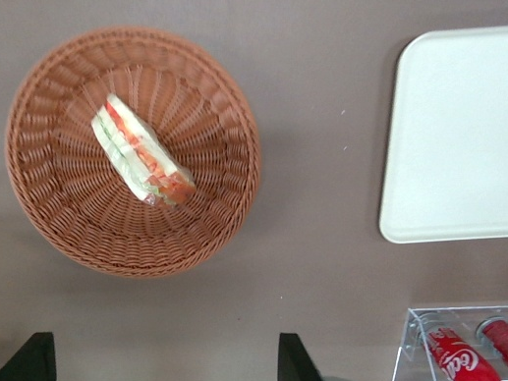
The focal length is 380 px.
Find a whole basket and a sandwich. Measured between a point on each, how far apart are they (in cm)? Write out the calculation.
Whole basket: at (39, 192), depth: about 47.0 cm
Sandwich: at (141, 151), depth: about 38.6 cm
Offset across the image: about 14.4 cm
Depth offset = 47.0 - 38.6 = 8.4 cm
Straight-line distance = sqrt(offset across the image^2 + depth offset^2) = sqrt(14.4^2 + 8.4^2) = 16.7 cm
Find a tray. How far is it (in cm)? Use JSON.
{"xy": [452, 135], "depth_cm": 47.7}
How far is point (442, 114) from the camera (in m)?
0.467
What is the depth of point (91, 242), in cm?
49.9
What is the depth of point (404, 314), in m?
0.580
